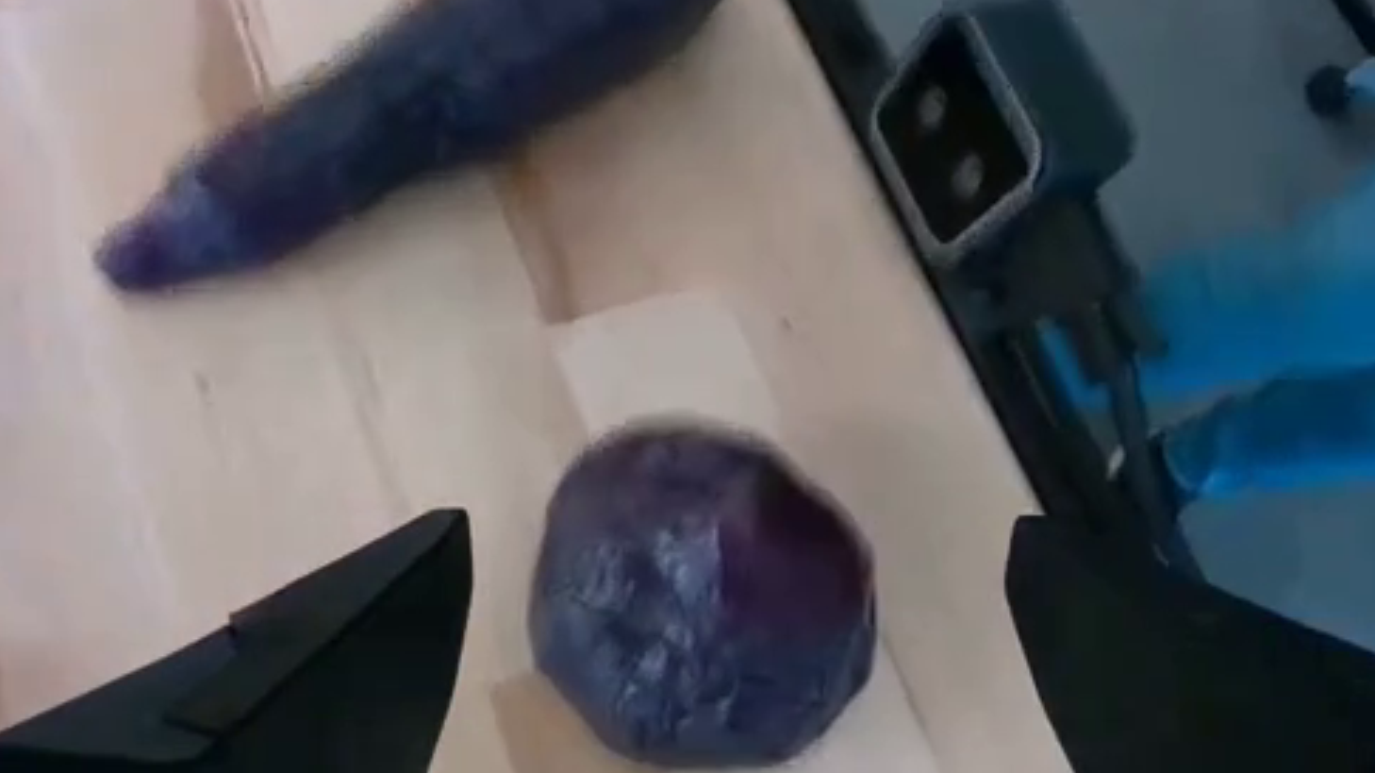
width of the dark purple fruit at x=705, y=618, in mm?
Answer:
59 millimeters
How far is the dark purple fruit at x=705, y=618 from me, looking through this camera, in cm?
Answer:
14.4 centimeters
